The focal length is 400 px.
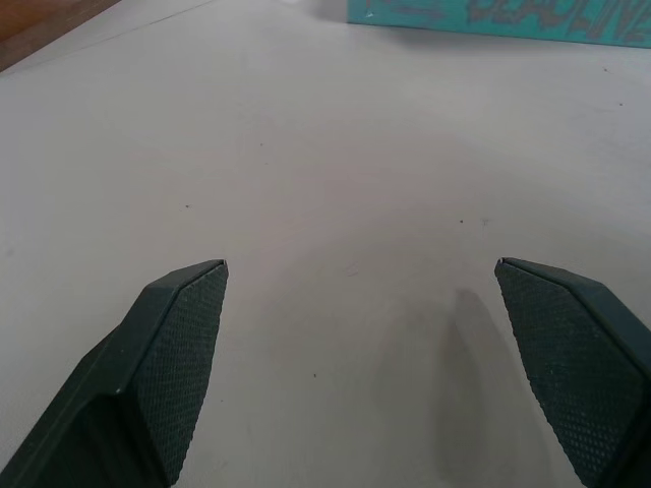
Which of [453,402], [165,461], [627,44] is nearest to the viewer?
[165,461]

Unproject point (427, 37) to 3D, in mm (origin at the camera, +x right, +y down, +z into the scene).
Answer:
(52, -107, 203)

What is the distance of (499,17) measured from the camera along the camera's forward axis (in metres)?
0.20

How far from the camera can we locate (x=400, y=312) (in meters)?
0.11

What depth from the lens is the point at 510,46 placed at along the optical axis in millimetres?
199

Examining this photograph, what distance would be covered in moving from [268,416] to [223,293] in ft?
0.10

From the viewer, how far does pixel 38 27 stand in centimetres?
20.1

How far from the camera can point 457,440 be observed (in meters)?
0.09

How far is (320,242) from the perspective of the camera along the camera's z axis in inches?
4.83

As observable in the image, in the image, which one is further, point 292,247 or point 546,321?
point 292,247

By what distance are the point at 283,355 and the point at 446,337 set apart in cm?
4.2

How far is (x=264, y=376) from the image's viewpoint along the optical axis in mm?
96

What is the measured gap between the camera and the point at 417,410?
9.3cm

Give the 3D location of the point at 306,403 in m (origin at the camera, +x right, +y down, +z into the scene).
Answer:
(-0.004, 0.037, 0.094)

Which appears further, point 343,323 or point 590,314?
point 343,323

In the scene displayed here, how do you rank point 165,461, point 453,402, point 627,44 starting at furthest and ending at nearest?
point 627,44, point 453,402, point 165,461

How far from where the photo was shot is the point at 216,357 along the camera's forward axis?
97 mm

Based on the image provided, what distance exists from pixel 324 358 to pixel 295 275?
2.6 cm

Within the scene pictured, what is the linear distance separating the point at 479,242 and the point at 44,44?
235 mm

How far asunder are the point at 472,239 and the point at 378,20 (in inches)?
5.73

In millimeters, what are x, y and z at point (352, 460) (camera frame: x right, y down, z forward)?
(6, 47, 86)

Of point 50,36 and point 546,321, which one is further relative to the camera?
point 50,36

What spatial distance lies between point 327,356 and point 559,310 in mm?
53
